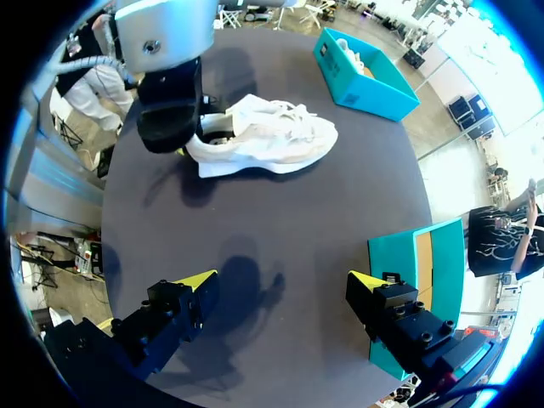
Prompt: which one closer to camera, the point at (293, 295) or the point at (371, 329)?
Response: The point at (371, 329).

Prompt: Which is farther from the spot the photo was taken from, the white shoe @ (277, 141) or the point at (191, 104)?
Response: The white shoe @ (277, 141).

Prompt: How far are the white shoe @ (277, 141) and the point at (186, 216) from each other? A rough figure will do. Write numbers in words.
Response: Twenty-two centimetres.

